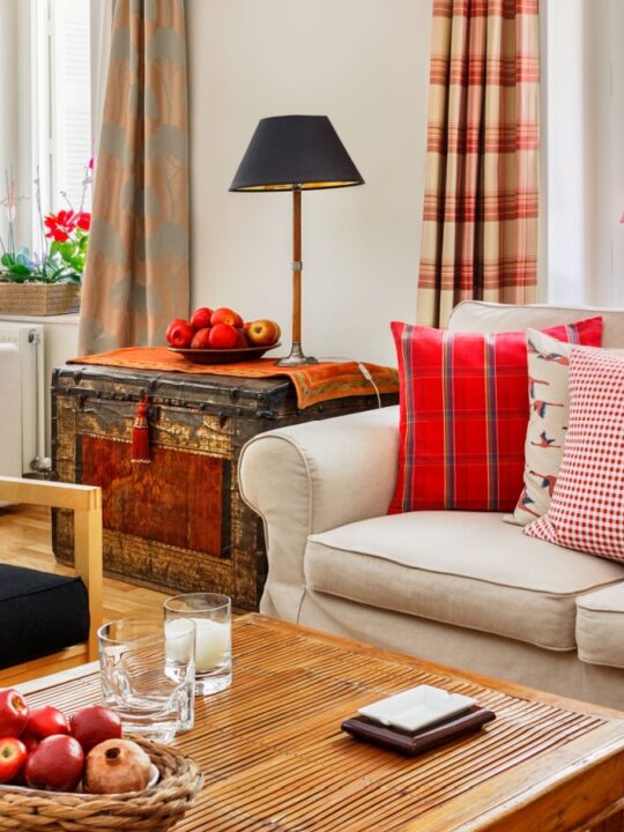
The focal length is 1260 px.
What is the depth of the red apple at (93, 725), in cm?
133.0
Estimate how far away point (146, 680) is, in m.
1.631
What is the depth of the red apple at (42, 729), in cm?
132.2
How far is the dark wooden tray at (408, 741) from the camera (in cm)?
160.7
